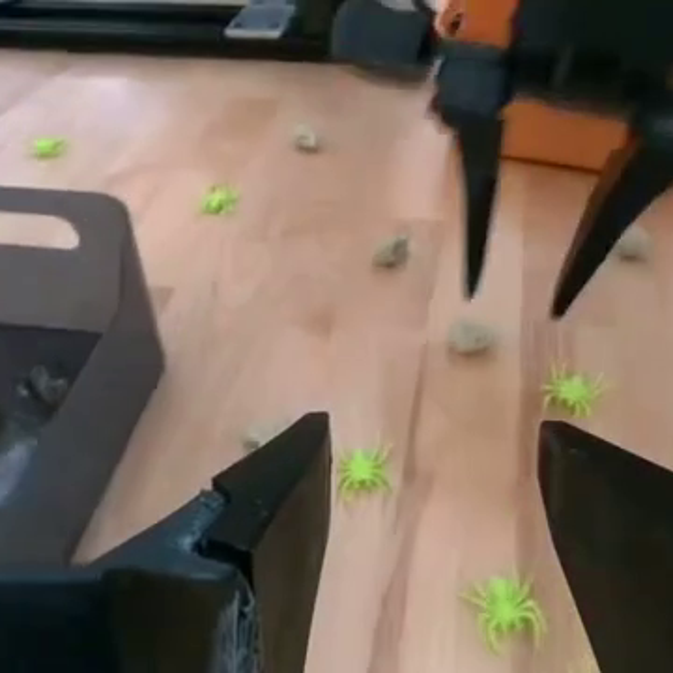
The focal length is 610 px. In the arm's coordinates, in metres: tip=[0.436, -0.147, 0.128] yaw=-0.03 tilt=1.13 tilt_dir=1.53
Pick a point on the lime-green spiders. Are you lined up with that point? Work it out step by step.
Lime-green spiders: pixel (365, 466)
Where the gripper would land if lowered straight down: below the image
Gap right in the image ≈ -0.011 m
Gap up in the image ≈ 0.079 m
Image right, in the arm's axes = (cos(yaw), sin(yaw)) = (cos(-0.03), sin(-0.03)) = (1.000, -0.030)
Image up, in the arm's axes = (-sin(yaw), cos(yaw)) = (0.030, 1.000)
Move = gap right * image right + gap up * image up = -0.011 * (1.000, -0.030) + 0.079 * (0.030, 1.000) = (-0.009, 0.079) m
Goal = tip + move = (0.436, -0.147) + (-0.009, 0.079) = (0.427, -0.068) m
Distance to move = sqrt((-0.009)^2 + 0.079^2) = 0.080 m
Lined up (within 0.02 m)? 0.080 >= 0.02, so no
